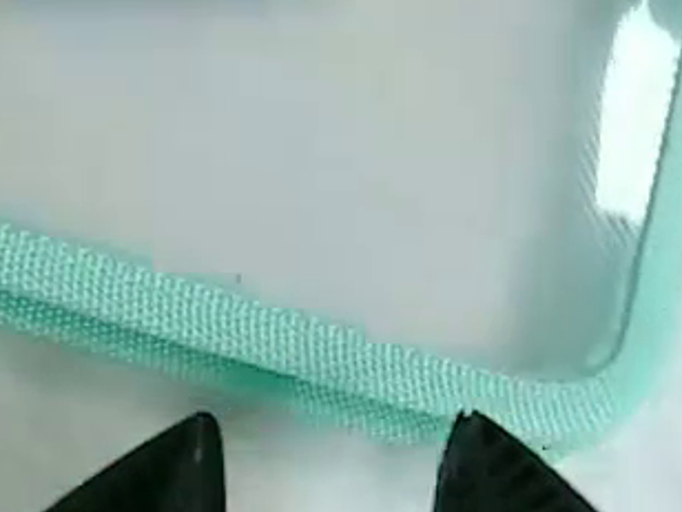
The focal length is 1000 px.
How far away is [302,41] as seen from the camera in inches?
8.87

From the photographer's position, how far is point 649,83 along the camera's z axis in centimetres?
23.4

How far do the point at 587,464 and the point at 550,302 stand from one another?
0.04m

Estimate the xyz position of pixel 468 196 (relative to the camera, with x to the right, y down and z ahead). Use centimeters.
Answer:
(2.7, -1.3, 21.4)

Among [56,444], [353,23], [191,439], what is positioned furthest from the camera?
[353,23]

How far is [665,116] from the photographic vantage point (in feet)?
0.75

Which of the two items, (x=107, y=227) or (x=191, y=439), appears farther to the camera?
(x=107, y=227)

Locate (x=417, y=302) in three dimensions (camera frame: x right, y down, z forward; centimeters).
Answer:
(1.5, 0.9, 20.1)

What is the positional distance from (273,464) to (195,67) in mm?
90

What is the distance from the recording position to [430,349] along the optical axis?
0.646ft

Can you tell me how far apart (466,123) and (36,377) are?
0.11 meters

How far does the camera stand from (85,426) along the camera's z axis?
0.18 metres

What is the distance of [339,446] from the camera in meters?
0.18

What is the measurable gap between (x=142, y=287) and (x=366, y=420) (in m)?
0.05

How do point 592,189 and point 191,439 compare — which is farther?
point 592,189

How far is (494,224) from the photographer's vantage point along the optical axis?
212 millimetres

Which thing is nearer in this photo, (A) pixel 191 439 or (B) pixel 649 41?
(A) pixel 191 439

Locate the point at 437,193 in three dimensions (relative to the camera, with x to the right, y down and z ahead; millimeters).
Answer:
(20, -13, 213)

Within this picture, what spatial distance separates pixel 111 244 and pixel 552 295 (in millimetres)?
90

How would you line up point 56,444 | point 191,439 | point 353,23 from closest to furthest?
point 191,439 < point 56,444 < point 353,23

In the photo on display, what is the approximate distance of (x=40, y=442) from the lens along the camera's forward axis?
173mm

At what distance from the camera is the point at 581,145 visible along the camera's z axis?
0.22 meters

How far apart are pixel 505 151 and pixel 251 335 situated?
0.265ft
